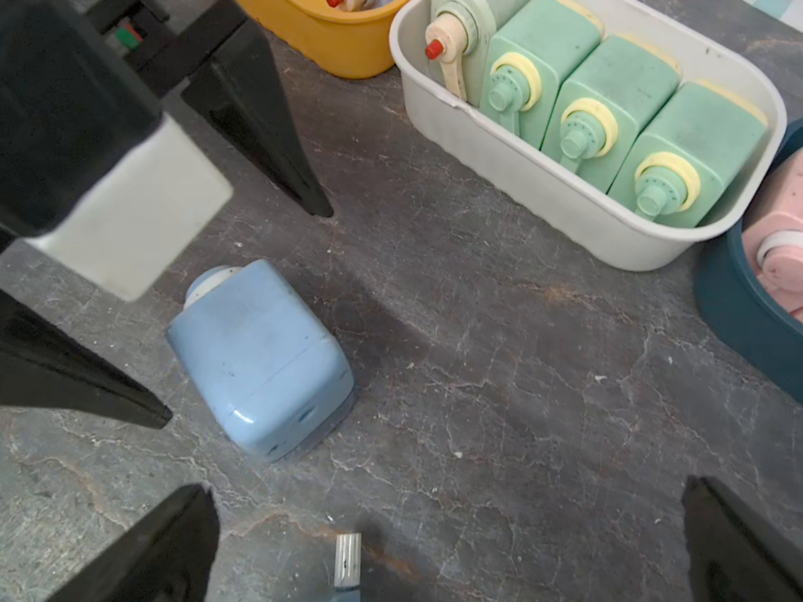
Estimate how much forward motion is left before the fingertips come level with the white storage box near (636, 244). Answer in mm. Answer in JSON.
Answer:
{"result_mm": 190}
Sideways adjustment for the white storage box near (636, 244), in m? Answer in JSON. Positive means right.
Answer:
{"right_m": 0.110}
